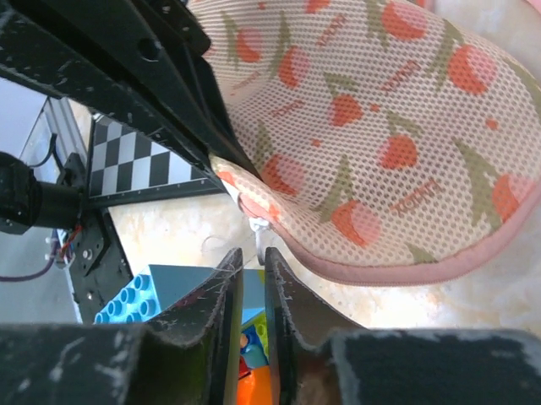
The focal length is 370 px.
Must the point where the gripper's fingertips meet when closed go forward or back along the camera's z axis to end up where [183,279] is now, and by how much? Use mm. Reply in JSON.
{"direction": "forward", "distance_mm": 72}

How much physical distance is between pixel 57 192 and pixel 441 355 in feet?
1.752

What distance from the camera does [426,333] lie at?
34 millimetres

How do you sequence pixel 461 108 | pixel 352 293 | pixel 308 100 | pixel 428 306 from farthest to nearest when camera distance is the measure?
pixel 352 293, pixel 428 306, pixel 308 100, pixel 461 108

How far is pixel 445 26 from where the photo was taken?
19.3 cm

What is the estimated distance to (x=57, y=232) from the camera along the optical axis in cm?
57.2

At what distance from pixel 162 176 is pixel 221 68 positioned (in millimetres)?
194

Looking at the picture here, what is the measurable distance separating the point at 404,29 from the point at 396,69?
2.4 centimetres

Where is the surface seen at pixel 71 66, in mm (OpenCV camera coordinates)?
(-72, -50, 131)

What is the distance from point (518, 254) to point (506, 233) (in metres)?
0.047

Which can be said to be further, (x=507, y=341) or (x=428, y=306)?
(x=428, y=306)

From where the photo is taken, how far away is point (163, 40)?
0.165 meters

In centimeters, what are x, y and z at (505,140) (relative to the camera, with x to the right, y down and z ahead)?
(10.8, -2.9, 16.9)

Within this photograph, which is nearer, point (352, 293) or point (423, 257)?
point (423, 257)

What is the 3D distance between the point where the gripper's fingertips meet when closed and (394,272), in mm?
59

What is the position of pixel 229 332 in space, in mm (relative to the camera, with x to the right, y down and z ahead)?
(-10, 31, 85)

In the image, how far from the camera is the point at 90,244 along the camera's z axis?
479mm

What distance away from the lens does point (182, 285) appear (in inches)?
8.54

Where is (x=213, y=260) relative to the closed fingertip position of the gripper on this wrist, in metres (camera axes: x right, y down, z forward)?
(-0.047, 0.033, 0.195)

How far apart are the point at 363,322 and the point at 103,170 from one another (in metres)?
0.375

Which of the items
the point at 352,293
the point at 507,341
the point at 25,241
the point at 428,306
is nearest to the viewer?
the point at 507,341

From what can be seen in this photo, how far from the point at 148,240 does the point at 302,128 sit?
0.929ft

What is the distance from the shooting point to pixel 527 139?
0.550 ft

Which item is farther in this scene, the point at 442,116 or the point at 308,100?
the point at 308,100

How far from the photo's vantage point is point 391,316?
0.764ft

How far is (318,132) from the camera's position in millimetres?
191

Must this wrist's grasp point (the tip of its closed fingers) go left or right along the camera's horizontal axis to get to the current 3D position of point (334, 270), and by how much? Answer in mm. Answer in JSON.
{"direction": "right", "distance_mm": 33}
